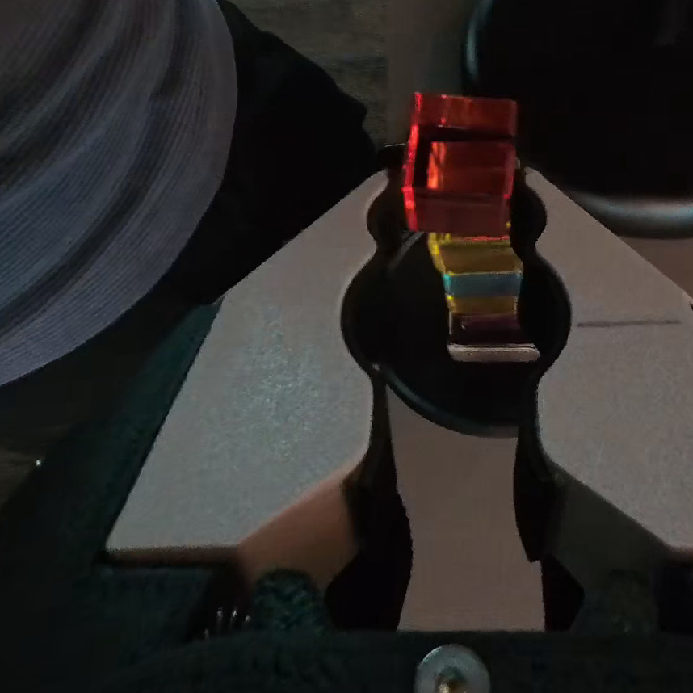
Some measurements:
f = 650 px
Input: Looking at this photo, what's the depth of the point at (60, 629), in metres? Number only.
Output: 0.068
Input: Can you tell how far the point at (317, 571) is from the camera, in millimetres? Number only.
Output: 78
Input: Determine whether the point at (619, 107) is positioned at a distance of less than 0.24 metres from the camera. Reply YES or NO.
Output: NO
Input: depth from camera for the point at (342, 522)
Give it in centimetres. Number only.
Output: 7.5
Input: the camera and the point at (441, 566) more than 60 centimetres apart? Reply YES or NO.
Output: NO
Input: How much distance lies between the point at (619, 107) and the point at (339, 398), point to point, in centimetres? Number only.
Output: 33.7
